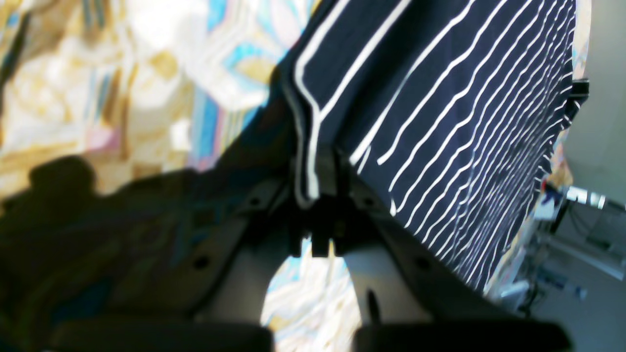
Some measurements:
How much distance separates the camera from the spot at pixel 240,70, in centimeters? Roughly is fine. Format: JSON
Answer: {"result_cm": 9}
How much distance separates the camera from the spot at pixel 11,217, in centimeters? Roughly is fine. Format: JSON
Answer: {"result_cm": 7}
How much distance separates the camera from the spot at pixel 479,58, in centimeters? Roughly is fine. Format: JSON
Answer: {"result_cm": 19}
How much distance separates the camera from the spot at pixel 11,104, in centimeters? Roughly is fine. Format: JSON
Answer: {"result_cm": 6}
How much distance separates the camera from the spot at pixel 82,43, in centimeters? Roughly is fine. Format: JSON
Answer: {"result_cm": 7}
